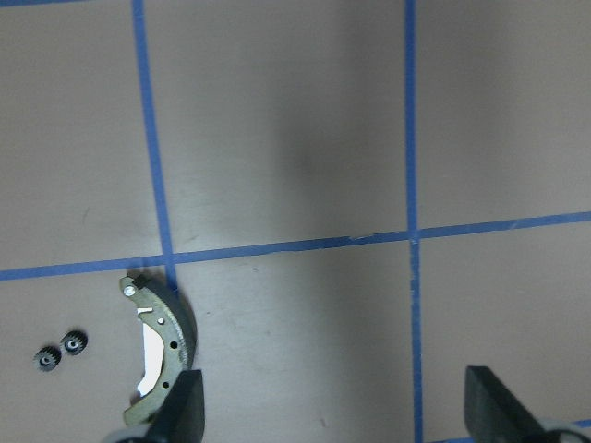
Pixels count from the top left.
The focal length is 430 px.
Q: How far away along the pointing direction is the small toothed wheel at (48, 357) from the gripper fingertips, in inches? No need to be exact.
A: 9 in
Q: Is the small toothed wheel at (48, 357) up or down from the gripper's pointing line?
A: down
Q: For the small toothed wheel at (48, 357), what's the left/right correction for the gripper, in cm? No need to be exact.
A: 25 cm left
